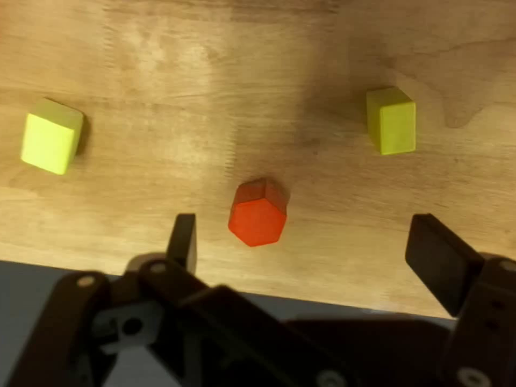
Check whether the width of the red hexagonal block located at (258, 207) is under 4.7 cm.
yep
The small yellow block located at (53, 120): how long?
4.3 cm
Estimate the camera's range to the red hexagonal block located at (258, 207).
24.7 cm
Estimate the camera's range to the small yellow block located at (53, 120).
23.8 cm
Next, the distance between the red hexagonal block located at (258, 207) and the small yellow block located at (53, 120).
13.6 cm
